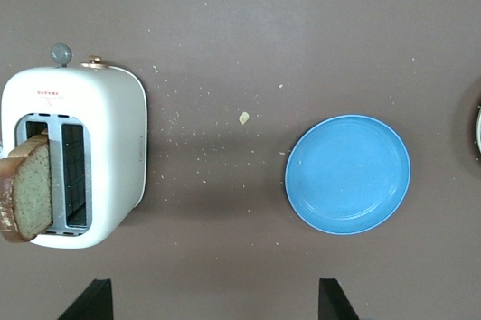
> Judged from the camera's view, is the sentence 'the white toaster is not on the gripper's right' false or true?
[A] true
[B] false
A
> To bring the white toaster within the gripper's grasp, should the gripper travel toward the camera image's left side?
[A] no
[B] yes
B
